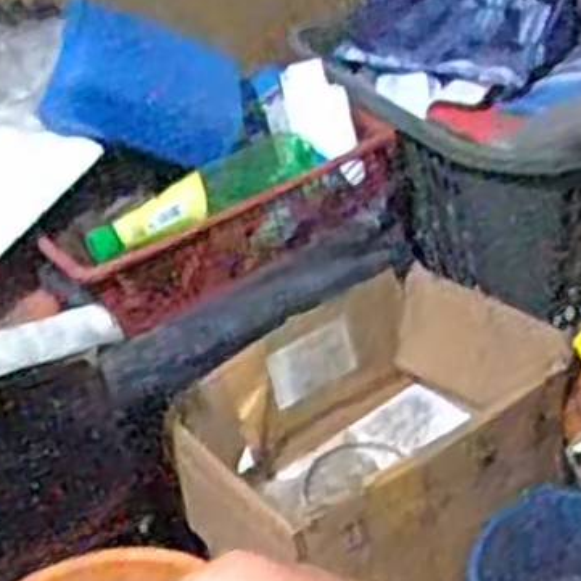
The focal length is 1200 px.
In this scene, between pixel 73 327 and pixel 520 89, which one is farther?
pixel 520 89

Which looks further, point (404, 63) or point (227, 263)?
point (404, 63)

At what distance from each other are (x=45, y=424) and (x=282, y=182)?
0.310 meters

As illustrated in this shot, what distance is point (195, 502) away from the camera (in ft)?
3.250

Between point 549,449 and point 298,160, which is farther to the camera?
point 298,160

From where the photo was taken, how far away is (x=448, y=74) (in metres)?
1.204

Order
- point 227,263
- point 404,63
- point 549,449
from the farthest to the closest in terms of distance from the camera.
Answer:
point 404,63 → point 227,263 → point 549,449

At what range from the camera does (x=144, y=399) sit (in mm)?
1037

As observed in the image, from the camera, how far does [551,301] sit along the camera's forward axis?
117.6 cm

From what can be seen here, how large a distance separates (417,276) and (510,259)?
0.367ft

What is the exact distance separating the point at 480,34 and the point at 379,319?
345 millimetres

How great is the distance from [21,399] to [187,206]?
217 mm

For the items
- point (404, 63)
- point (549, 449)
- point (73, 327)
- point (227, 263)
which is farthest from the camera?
point (404, 63)

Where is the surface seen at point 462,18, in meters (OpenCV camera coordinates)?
(0.186, -0.294, 1.285)

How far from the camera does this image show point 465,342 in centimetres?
109.1

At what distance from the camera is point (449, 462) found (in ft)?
3.399

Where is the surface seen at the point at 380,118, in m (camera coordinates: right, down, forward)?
(0.087, -0.166, 1.151)

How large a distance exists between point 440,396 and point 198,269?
0.257m

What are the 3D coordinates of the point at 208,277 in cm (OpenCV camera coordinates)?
(-7.3, -1.2, 108.3)

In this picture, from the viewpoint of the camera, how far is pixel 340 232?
1.136 m

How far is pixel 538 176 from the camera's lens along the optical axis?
1.108 meters

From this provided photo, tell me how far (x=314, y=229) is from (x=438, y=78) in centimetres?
22.0

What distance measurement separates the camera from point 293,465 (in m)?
1.107
